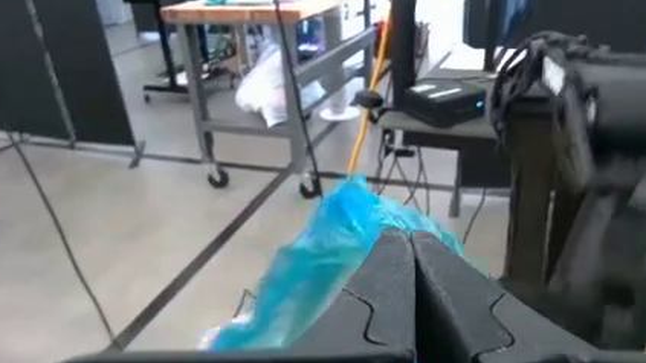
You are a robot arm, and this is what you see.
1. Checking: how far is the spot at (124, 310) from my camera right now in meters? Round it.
2.1 meters
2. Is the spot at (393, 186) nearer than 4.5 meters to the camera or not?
Yep
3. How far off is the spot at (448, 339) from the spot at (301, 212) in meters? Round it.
2.7 meters
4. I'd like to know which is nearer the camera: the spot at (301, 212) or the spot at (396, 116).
The spot at (396, 116)
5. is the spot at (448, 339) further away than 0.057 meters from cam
Yep
